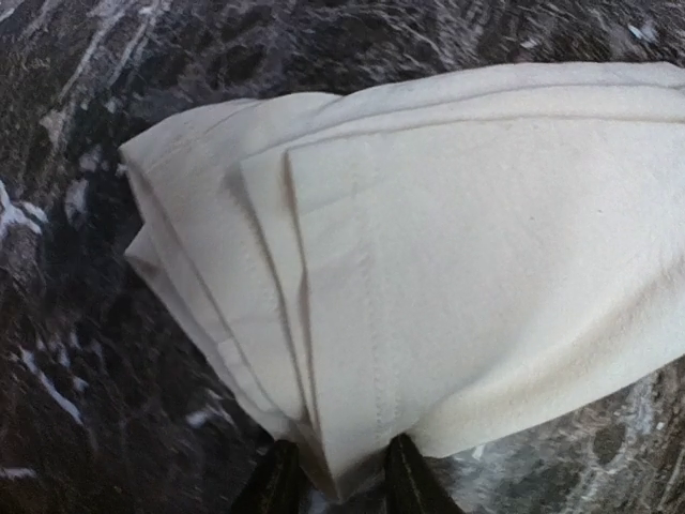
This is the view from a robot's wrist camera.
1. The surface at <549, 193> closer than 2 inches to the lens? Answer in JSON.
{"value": false}
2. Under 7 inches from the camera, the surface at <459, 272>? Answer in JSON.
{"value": true}
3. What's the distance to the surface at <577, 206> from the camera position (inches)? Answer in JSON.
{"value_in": 3.2}
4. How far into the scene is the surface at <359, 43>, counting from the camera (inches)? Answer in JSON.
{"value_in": 3.8}
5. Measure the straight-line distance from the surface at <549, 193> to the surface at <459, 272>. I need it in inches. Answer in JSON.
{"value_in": 1.3}
